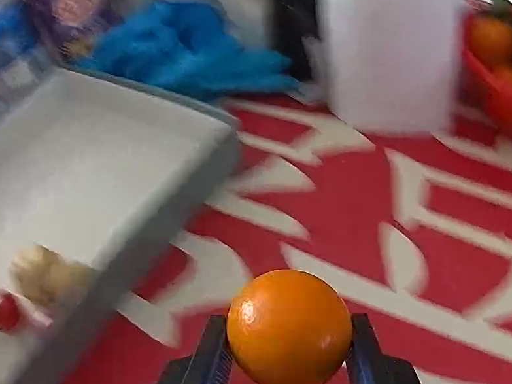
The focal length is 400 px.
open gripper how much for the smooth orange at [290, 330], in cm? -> Probably around 3.3 cm.
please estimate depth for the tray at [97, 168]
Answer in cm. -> Around 25.0 cm.
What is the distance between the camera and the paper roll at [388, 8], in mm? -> The depth is 179 mm.
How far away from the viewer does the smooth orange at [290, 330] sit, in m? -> Close to 0.097 m.
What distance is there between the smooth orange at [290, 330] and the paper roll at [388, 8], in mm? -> That's roughly 165 mm.
